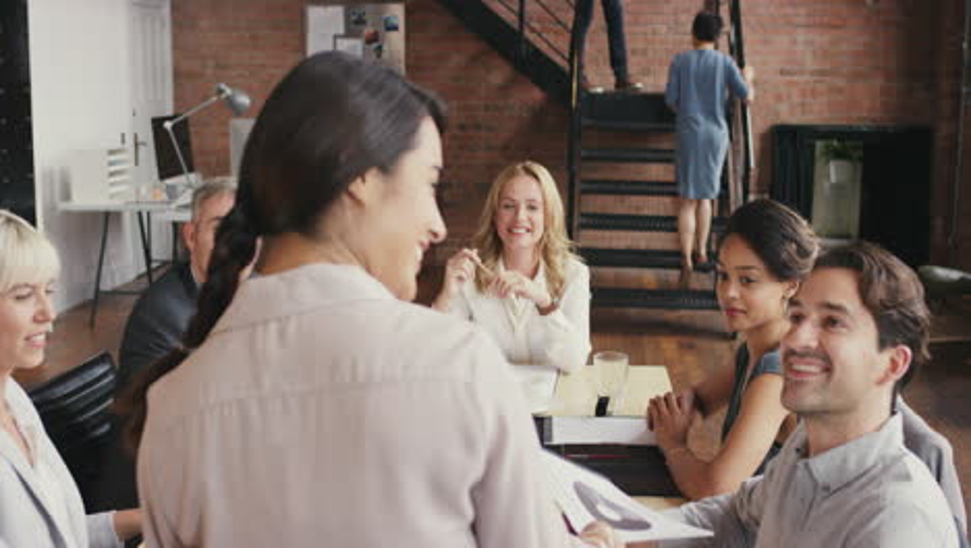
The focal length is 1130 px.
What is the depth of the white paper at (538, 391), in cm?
298.2
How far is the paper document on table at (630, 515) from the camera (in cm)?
167.3
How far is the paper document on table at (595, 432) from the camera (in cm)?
248.2
